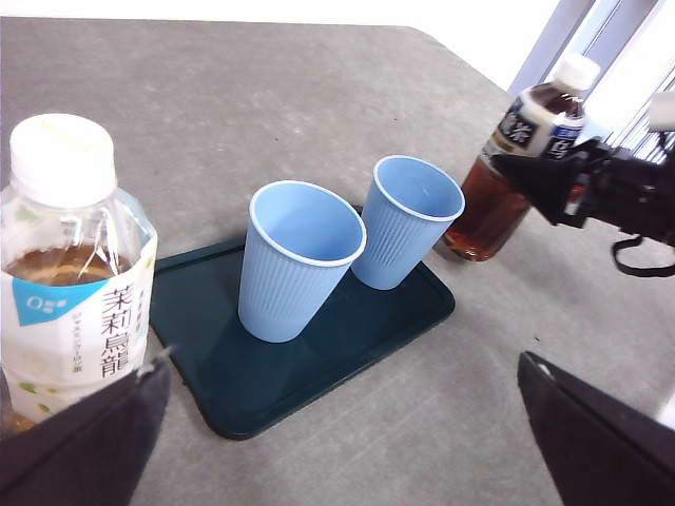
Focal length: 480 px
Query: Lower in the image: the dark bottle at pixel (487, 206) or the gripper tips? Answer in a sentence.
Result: In the image, the gripper tips appear lower than the dark bottle at pixel (487, 206).
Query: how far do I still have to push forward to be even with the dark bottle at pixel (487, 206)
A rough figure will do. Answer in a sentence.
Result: The approach depth from the fingertips to the dark bottle at pixel (487, 206) is about 353 mm.
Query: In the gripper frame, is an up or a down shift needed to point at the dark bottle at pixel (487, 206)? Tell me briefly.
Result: Go down.
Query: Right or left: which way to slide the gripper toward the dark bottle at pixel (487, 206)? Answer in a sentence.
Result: To center on the dark bottle at pixel (487, 206), the arm must translate right.
